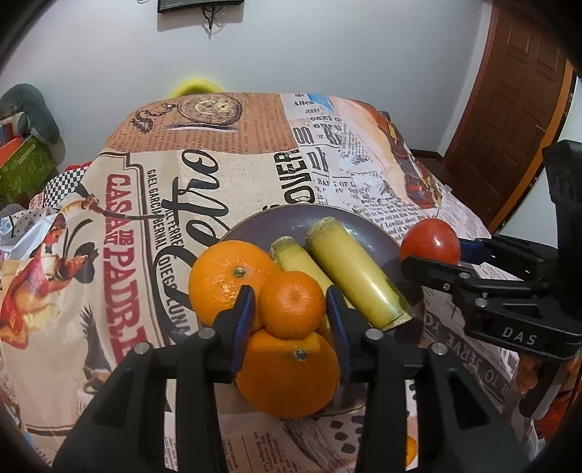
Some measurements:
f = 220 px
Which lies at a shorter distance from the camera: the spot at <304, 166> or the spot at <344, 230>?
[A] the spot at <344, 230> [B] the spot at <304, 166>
A
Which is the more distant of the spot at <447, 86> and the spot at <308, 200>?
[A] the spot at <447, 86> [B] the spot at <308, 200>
A
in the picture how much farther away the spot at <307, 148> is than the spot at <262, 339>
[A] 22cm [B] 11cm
A
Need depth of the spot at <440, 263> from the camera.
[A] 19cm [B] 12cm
B
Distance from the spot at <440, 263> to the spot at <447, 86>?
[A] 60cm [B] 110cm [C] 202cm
C
